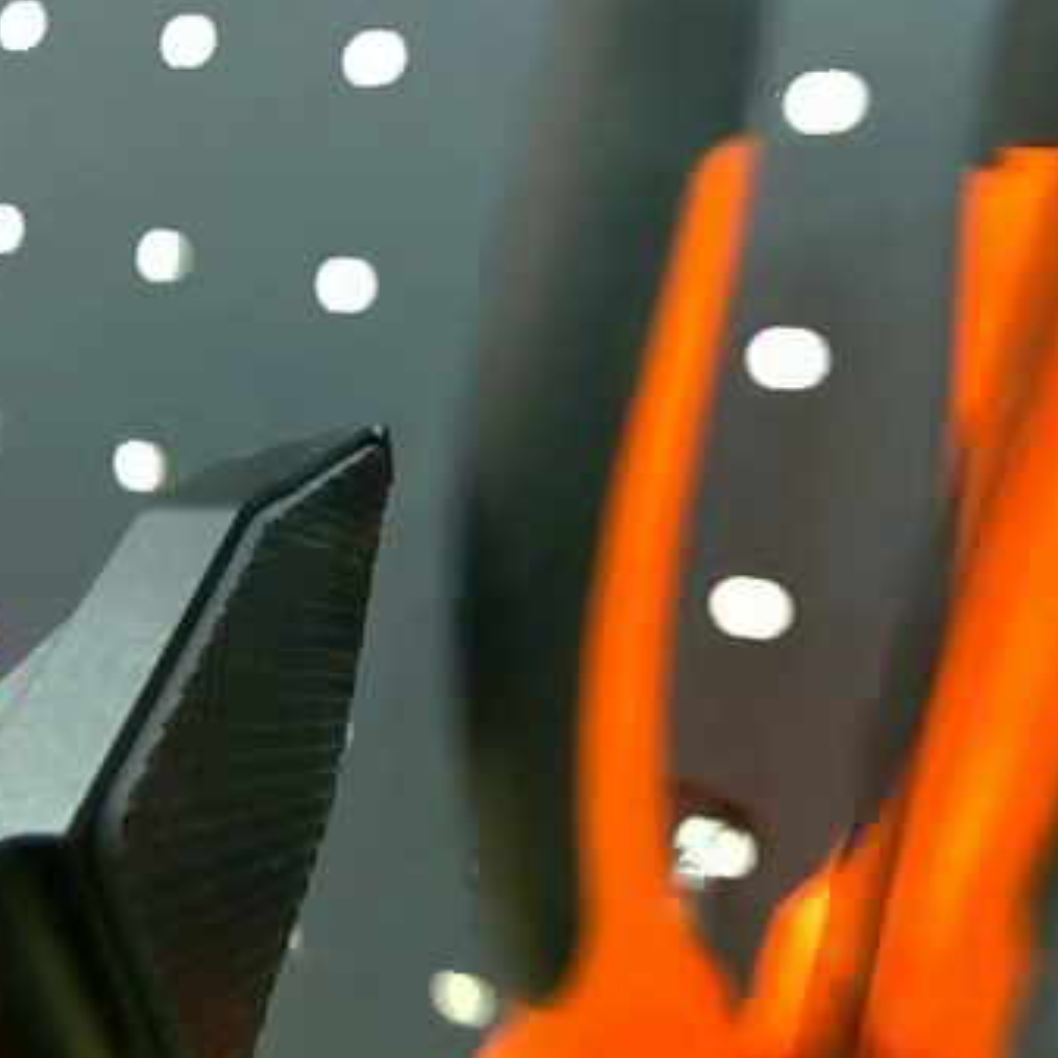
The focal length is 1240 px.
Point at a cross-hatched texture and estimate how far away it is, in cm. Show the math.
Position in the image: (230, 784)
Edges: (155, 1011), (324, 486)
Span in the image = √((324 − 155)² + (1011 − 486)²) = 552 px
Physical span ≈ 3.3 cm
Distance = focal length × physical span / span in the image = 1240 × 3.3 / 552 = 7.4 cm
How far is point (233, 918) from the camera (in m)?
0.069
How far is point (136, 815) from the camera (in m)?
0.059
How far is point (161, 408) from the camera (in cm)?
13.7
